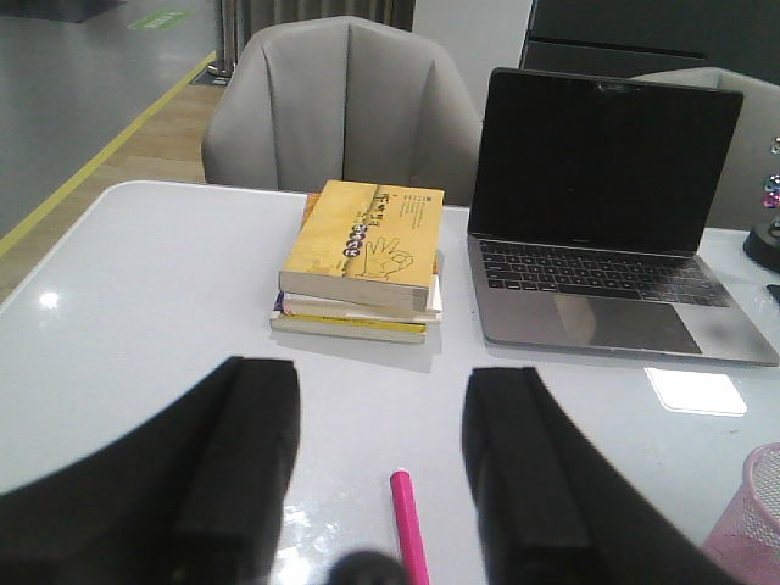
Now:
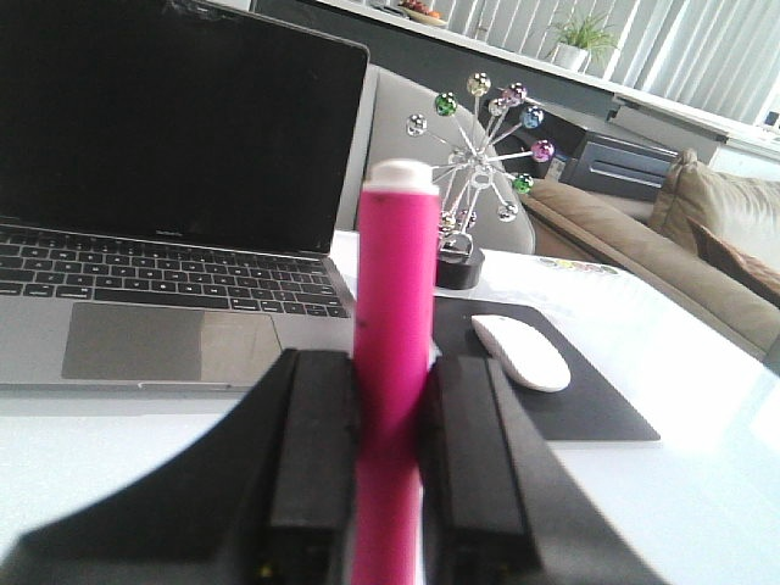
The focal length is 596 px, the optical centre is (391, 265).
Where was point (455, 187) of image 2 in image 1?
out of view
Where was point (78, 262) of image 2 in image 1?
[539, 265]
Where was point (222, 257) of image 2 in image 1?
[621, 258]
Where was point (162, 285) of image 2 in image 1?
[594, 281]
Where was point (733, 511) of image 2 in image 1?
out of view
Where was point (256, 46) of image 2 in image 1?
[655, 106]
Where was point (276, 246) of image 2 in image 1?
[655, 247]
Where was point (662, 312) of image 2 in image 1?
out of view
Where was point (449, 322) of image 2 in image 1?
out of view
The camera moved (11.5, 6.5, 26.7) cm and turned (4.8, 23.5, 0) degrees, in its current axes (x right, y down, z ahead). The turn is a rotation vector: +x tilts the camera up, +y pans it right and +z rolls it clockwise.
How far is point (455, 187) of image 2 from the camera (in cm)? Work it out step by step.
In image 1: out of view, so can't triangulate
Depth by eye ≈ 67.6 cm
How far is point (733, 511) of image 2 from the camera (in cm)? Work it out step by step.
In image 1: out of view, so can't triangulate
Depth by eye ≈ 43.8 cm
